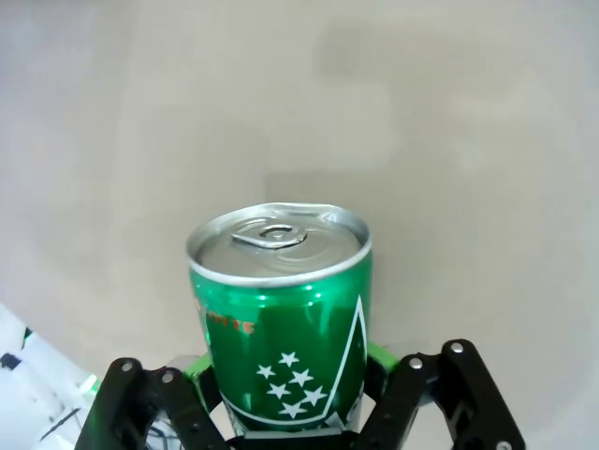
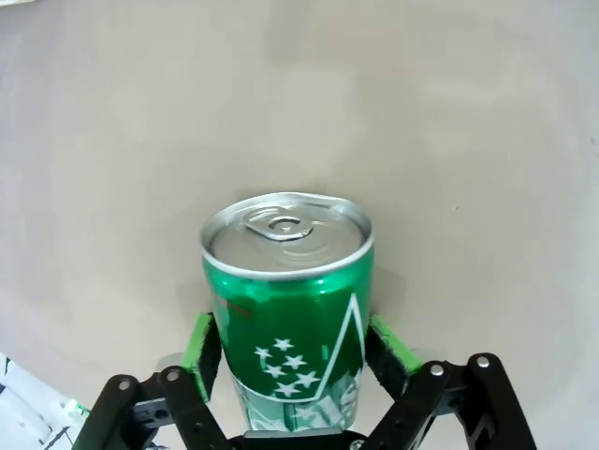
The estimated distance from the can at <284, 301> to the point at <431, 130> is 7.2 centimeters.
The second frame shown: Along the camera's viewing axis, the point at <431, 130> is 10.3 centimeters out.
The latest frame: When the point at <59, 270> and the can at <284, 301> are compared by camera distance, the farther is the point at <59, 270>.
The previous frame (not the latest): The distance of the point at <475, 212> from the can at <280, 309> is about 9.6 centimeters.
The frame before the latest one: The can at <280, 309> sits 7.9 centimeters from the camera.
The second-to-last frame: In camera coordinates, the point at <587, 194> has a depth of 11.0 centimeters.
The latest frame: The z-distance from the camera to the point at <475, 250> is 12.0 centimeters.
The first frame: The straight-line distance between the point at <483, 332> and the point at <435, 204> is 7.6 centimeters.
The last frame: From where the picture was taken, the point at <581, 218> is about 10.5 centimeters away.
